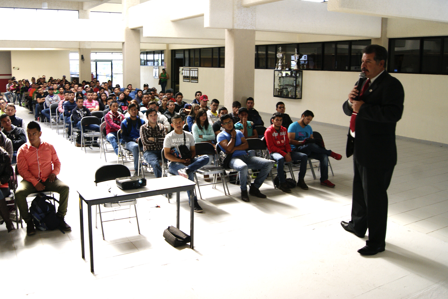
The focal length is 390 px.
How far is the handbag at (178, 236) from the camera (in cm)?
443.8
